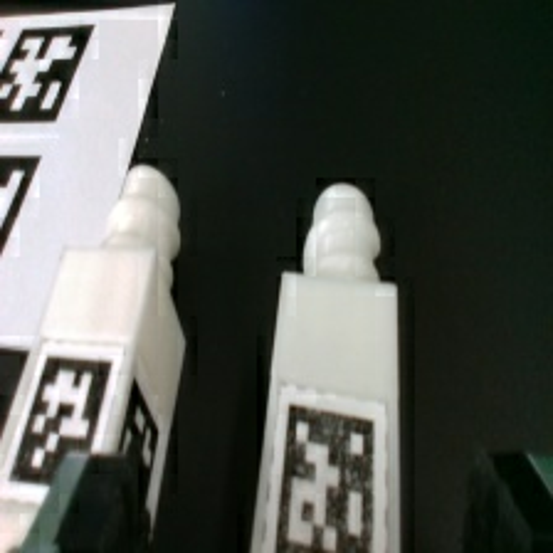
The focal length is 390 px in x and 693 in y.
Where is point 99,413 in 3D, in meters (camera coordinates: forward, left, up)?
(0.098, 0.045, -0.020)

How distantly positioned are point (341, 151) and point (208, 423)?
0.083m

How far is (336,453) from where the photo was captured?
0.087 m

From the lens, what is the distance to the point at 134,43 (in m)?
0.209

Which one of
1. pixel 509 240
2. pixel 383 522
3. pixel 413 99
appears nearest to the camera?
pixel 383 522

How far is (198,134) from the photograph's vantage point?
6.97 inches

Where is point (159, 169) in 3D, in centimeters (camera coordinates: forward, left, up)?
(17.2, 5.3, 2.6)

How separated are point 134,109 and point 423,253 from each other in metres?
0.137

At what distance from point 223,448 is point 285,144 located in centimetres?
8.0

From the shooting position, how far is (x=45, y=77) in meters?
0.207

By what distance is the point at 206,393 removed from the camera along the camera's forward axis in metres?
0.130

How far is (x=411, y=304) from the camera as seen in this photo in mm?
133

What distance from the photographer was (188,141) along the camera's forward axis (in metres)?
0.176

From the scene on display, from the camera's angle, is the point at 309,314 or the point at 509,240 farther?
the point at 509,240

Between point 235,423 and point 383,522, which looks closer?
point 383,522

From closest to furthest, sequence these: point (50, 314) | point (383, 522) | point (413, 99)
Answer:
point (383, 522)
point (50, 314)
point (413, 99)

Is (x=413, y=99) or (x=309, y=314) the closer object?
(x=309, y=314)

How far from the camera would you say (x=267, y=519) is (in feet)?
0.274

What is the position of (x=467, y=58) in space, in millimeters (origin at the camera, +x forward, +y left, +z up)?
(176, -84, 54)

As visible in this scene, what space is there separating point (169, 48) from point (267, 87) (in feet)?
0.193

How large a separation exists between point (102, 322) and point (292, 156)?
0.284 feet

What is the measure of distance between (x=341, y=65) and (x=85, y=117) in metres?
0.125

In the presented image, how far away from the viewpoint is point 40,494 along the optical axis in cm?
9.2
